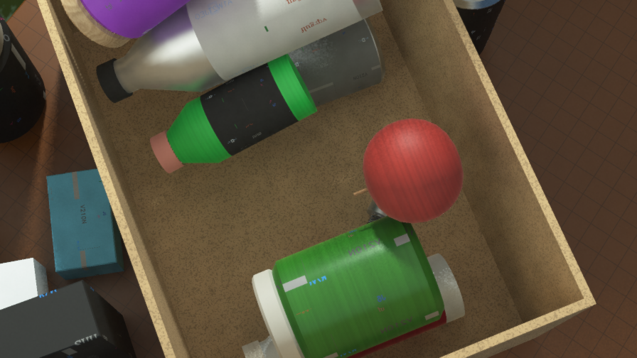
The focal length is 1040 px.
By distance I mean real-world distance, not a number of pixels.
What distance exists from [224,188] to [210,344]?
4.93 inches

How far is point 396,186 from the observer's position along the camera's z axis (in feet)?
2.181

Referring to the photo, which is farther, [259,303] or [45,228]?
[45,228]

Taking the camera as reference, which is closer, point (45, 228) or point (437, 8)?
point (437, 8)

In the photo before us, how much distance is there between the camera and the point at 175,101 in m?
0.858

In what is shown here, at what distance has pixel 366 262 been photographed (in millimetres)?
688

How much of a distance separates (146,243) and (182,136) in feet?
0.292

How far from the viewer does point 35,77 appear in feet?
2.701

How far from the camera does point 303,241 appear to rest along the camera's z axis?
82.8cm

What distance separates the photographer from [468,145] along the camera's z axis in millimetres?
779

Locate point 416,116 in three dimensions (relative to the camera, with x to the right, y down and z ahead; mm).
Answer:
(80, -51, 858)

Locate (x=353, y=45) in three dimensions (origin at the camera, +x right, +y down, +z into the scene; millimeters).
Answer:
(27, -103, 805)

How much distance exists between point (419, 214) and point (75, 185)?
0.929ft

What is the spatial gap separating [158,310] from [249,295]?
0.573ft

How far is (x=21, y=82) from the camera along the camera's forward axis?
2.578 ft

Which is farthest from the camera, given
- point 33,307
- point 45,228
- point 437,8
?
point 45,228

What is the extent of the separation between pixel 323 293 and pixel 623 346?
0.273 meters

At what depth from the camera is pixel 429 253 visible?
2.715 feet

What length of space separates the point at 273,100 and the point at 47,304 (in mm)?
213

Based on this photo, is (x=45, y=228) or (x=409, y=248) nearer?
(x=409, y=248)

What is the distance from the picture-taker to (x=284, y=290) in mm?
690

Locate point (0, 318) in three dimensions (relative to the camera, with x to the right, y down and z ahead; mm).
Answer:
(-199, 87, 653)

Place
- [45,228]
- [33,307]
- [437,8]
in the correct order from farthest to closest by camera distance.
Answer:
[45,228], [437,8], [33,307]
